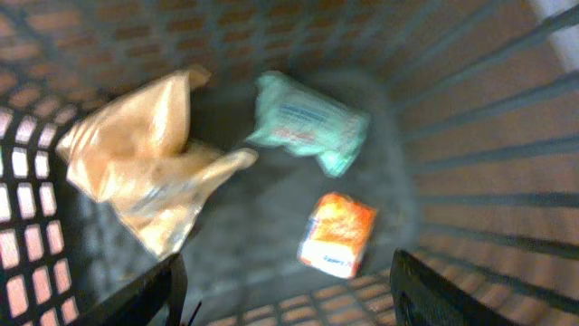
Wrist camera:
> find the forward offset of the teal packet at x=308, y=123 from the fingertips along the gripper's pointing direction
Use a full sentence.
The forward distance from the fingertips along the tool axis to the teal packet at x=308, y=123 is 22.2 cm.
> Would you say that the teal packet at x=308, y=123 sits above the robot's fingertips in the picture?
Yes.
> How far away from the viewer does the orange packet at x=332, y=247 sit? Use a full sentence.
Seen from the camera, the orange packet at x=332, y=247 lies at a depth of 30.2 cm.
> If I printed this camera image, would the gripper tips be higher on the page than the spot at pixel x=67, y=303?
Yes.
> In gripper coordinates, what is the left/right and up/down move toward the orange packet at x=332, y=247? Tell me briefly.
Go 4.4 cm right and 13.8 cm down.
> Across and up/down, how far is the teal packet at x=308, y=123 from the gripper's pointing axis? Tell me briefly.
The gripper should go 1.9 cm right and 2.5 cm down.
